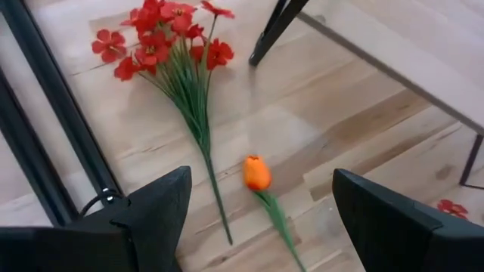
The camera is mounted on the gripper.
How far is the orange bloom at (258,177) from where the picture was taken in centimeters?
30.2 cm.

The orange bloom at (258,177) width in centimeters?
3.3 cm.

